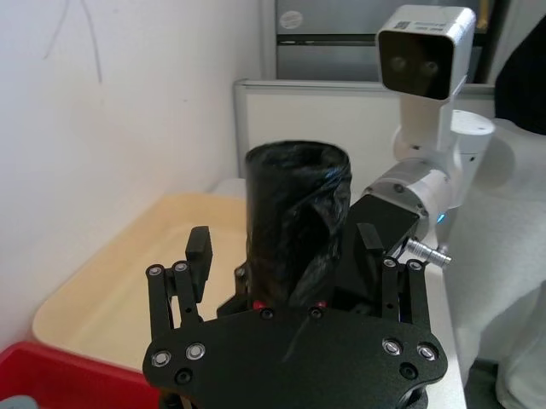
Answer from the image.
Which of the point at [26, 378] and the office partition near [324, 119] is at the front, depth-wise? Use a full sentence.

In the depth comparison of the point at [26, 378] and the office partition near [324, 119], the closer one is the point at [26, 378].

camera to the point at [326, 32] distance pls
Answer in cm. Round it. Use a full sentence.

The point at [326, 32] lies at roughly 102 centimetres from the camera.

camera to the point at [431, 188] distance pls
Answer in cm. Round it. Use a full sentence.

From the viewpoint of this photo, the point at [431, 188] is 24 centimetres away.

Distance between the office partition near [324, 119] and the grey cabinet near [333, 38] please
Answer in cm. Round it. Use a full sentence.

In the real scene, the office partition near [324, 119] and the grey cabinet near [333, 38] are separated by 31 centimetres, point to point.

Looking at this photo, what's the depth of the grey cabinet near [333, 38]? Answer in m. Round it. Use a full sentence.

The grey cabinet near [333, 38] is at a depth of 1.03 metres.

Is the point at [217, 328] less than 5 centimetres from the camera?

No.

